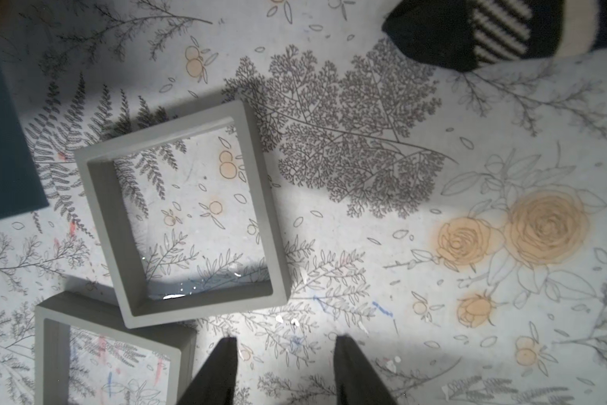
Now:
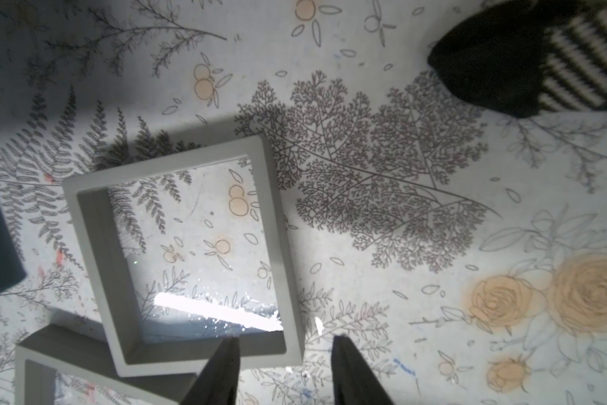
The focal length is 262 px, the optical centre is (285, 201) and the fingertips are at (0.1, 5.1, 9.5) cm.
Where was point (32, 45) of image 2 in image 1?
[47, 40]
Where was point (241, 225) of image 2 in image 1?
[231, 187]
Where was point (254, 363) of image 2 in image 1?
[245, 306]
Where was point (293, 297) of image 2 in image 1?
[278, 249]
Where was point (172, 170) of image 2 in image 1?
[168, 135]
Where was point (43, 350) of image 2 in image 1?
[59, 309]
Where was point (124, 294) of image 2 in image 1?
[130, 255]
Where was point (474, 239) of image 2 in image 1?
[435, 185]
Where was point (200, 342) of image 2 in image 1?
[199, 294]
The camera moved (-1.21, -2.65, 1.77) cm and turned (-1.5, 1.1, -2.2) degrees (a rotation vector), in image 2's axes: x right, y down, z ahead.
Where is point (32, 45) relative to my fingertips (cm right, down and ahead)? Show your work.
Match in image 1: (47, 40)
Lens distortion: small
Corrected for the turn = (47, 40) rotated by (1.5, -1.1, 2.2) degrees = (40, 18)
Disparity in y = 18 - 45 = -27 px
Pixels from centre = 18 - 201 = -183 px
Depth = (focal length × move down - pixels from centre × move ahead) / disparity = (262 × (-2.65) - (-183) × 1.77) / (-27) = (-694.3 - (-323.91)) / (-27) = -370.39 / (-27) = 13.7 cm
Right of the camera ≈ -13.3 cm
Down from the camera ≈ -7.6 cm
From the fingertips = (right, down, depth) - fingertips = (-13.3, -7.6, 13.7) - (0.1, 5.1, 9.5) = (-13.4, -12.7, 4.2) cm
Between the fingers? no
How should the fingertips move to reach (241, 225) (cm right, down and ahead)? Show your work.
Match in image 1: (231, 187)
Lens distortion: small
Corrected for the turn = (231, 187) rotated by (1.5, -1.1, 2.2) degrees = (226, 178)
Disparity in y = 178 - 225 = -47 px
Pixels from centre = 178 - 201 = -23 px
Depth = (focal length × move down - pixels from centre × move ahead) / disparity = (262 × (-2.65) - (-23) × 1.77) / (-47) = (-694.3 - (-40.71)) / (-47) = -653.59 / (-47) = 13.9 cm
Right of the camera = (x - centre x) × depth / focal length = (241 - 285) × 13.9 / 262 = -2.3 cm
Down from the camera = (y - centre y) × depth / focal length = (225 - 201) × 13.9 / 262 = 1.3 cm
From the fingertips = (right, down, depth) - fingertips = (-2.3, 1.3, 13.9) - (0.1, 5.1, 9.5) = (-2.4, -3.8, 4.4) cm
Between the fingers? no
